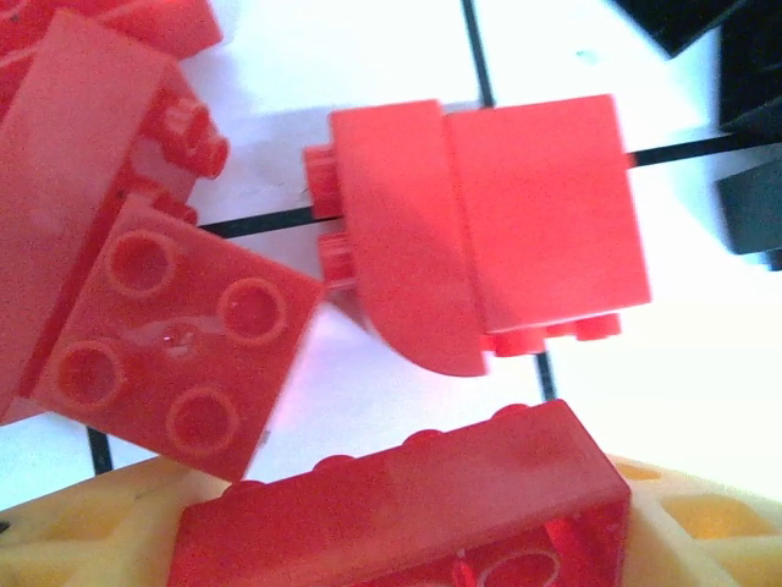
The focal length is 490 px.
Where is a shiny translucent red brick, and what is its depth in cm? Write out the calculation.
Pixel: (405, 509)
Edge pixels: (225, 493), (629, 493)
Apparent span = 629 − 225 = 404 px
True span ≈ 5.4 cm
Distance from the camera = focal length × true span / apparent span = 490 × 5.4 / 404 = 6.5 cm
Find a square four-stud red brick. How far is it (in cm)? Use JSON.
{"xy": [183, 338], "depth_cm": 6.9}
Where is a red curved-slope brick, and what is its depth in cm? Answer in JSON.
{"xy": [398, 226], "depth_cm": 8.1}
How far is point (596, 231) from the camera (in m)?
0.084
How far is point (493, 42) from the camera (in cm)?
11.6
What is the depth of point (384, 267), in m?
0.080
